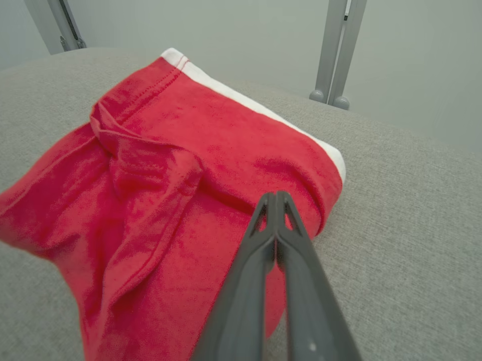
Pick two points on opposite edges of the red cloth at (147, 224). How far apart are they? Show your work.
Physical span ~ 14.3 cm
Opposite edges: (74, 295), (267, 110)
Apparent span = sqrt((267 - 74)**2 + (295 - 110)**2) = 267 px
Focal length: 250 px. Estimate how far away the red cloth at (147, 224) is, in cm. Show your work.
Depth = focal length * physical span / apparent span = 250 * 14.3 / 267 = 13.4 cm
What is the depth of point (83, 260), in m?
0.110
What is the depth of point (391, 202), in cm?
19.2
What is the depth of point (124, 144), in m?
0.125
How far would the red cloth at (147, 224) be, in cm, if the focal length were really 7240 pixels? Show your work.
Depth = focal length * physical span / apparent span = 7240 * 14.3 / 267 = 387.8 cm
